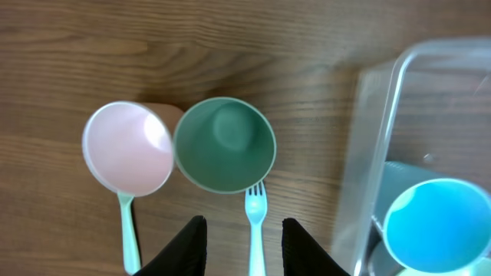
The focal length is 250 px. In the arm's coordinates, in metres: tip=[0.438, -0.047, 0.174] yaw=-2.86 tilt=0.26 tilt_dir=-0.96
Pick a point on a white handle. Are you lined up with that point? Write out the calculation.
White handle: at (256, 257)
Spot straight below the gripper: (259, 140)
Offset right in the picture ~ -0.002 m
Offset up in the picture ~ -0.149 m
Picture right, in the arm's axes = (cos(yaw), sin(yaw)) = (cos(-2.86), sin(-2.86)) = (-0.961, -0.278)
Picture up, in the arm's axes = (-sin(yaw), cos(yaw)) = (0.278, -0.961)
Move = offset right * picture right + offset up * picture up = -0.002 * (-0.961, -0.278) + (-0.149) * (0.278, -0.961) = (-0.040, 0.144) m
Goal = tip + move = (0.438, -0.047) + (-0.040, 0.144) = (0.398, 0.097) m
Distance to move = sqrt((-0.040)**2 + 0.144**2) = 0.149 m
Lined up (within 0.02 m)? 0.149 >= 0.02, so no
